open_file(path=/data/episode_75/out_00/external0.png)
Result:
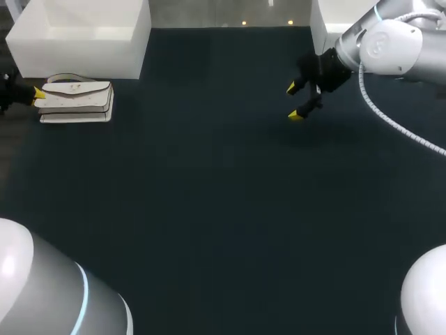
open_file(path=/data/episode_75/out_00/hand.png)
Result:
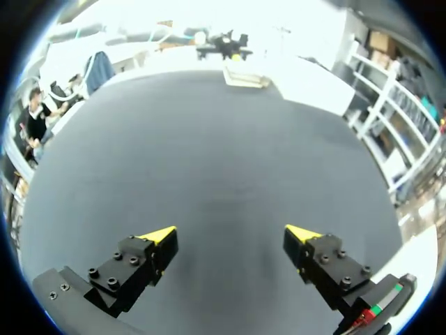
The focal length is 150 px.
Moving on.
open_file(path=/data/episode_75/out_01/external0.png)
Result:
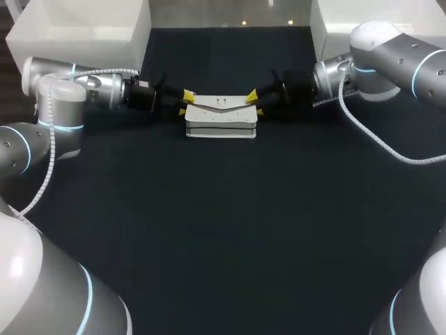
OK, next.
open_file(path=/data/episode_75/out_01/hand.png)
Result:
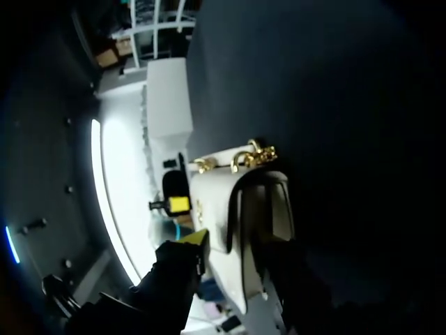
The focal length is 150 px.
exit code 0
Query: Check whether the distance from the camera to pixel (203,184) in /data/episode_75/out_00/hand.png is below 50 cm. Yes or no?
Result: Yes.
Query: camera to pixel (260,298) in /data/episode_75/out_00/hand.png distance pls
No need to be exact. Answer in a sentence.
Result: From where the picture was taken, pixel (260,298) in /data/episode_75/out_00/hand.png is about 14 cm away.
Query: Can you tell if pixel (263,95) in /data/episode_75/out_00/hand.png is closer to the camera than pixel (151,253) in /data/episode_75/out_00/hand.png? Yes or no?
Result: No.
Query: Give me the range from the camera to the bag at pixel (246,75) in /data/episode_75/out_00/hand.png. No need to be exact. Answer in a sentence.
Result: By my estimate, the bag at pixel (246,75) in /data/episode_75/out_00/hand.png is 46 cm from the camera.
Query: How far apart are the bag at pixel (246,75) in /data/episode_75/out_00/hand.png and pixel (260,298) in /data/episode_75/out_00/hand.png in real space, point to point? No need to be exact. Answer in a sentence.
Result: The actual distance between the bag at pixel (246,75) in /data/episode_75/out_00/hand.png and pixel (260,298) in /data/episode_75/out_00/hand.png is close to 62 cm.
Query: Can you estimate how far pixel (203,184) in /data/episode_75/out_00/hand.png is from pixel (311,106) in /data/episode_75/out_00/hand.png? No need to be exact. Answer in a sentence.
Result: As the crow flies, pixel (311,106) in /data/episode_75/out_00/hand.png to pixel (203,184) in /data/episode_75/out_00/hand.png is 52 cm.
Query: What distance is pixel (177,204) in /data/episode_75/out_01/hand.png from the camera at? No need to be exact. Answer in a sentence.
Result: Pixel (177,204) in /data/episode_75/out_01/hand.png has a depth from the camera of 25 cm.
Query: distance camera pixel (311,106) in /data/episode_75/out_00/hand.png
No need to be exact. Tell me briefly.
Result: Pixel (311,106) in /data/episode_75/out_00/hand.png lies at roughly 47 cm from the camera.
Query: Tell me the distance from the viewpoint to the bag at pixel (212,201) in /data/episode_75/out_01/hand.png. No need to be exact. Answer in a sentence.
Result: From the lens, the bag at pixel (212,201) in /data/episode_75/out_01/hand.png is about 13 cm away.
